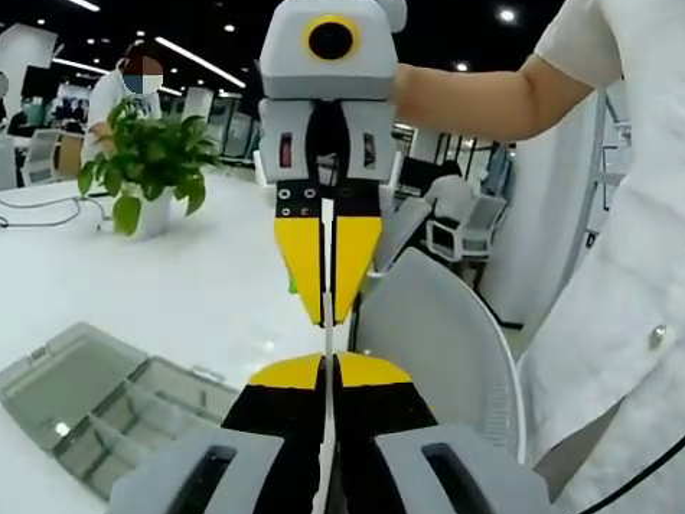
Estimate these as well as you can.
Are the camera and the point at column 571, row 156 more than 30 in apart? Return a boolean.
True

Are the camera and the point at column 312, row 238 more than 10 in apart? Return a boolean.
False

Are the camera and the point at column 339, row 337 more than 11 in apart? Return a boolean.
True

